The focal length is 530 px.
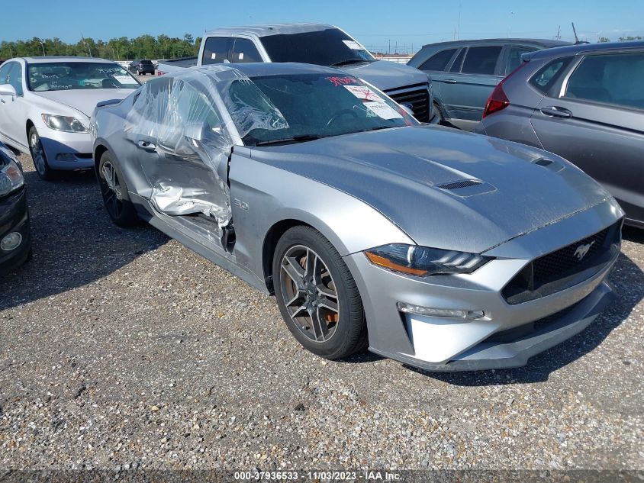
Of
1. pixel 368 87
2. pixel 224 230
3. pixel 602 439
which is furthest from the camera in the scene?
pixel 368 87

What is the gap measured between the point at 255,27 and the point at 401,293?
6.25 meters

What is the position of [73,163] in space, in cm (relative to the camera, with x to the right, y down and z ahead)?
(-317, -99, 673)

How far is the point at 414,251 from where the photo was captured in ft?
7.81

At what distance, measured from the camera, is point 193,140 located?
3.71 meters

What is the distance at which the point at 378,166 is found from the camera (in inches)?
115

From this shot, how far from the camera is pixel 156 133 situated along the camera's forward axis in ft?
13.7

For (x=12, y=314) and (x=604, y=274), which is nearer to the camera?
(x=604, y=274)

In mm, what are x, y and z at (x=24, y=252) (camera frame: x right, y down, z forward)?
(-2293, 82, 4065)

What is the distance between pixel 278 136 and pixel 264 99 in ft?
1.27

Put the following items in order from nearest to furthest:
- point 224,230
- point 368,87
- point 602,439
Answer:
1. point 602,439
2. point 224,230
3. point 368,87

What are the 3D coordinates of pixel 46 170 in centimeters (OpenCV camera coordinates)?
(-362, -93, 693)

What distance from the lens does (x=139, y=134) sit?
440cm

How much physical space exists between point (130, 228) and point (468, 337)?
3.84 meters

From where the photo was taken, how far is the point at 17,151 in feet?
30.7

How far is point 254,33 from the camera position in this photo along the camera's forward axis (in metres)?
7.26

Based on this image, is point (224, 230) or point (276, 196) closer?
point (276, 196)

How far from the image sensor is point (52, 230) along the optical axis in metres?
5.23

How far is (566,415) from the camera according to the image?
249 centimetres

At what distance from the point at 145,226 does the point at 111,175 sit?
59cm

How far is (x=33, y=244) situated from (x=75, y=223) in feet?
1.84

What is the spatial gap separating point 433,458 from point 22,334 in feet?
8.74

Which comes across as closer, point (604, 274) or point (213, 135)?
point (604, 274)
